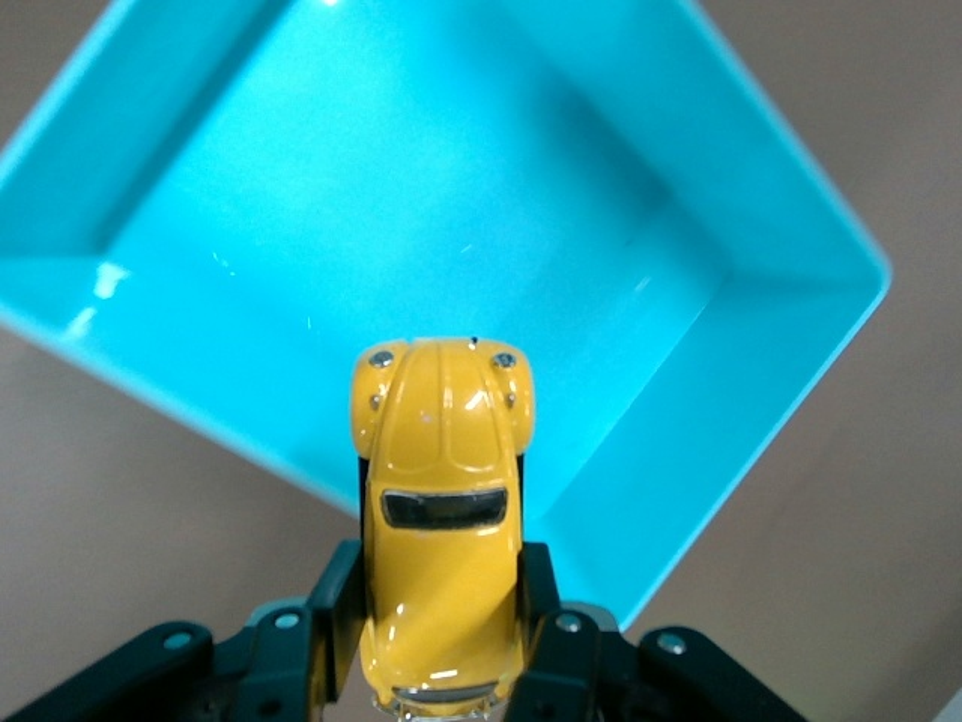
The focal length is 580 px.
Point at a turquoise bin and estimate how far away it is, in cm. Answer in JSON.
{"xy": [256, 188], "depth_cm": 29.3}
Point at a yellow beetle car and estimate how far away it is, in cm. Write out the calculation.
Position in the image: (442, 409)
Edges: (363, 528), (520, 528)
Apparent span = 520 - 363 = 157 px
True span ≈ 3.9 cm
Depth = focal length · true span / apparent span = 580 · 3.9 / 157 = 14.4 cm
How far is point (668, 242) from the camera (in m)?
0.37
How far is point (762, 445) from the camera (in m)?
0.30
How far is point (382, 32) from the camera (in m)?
0.29
